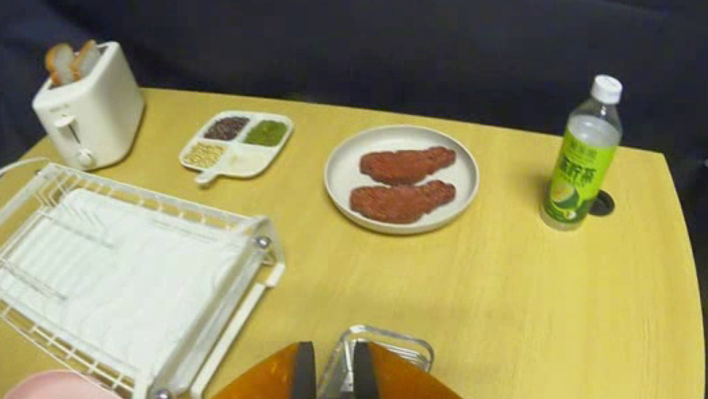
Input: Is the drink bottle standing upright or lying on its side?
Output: The bottle is standing upright.
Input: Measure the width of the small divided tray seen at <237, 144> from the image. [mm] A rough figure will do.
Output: ~174 millimetres.
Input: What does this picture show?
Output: A gripper reaches over a light wooden table holding a toaster with bread, a divided dish, a plate of two meat-like pieces, a labelled bottle and a white rack.
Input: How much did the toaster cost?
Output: Can't tell from the photo.
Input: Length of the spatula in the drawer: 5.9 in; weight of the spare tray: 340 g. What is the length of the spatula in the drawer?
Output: The spatula in the drawer is 5.9 in long.
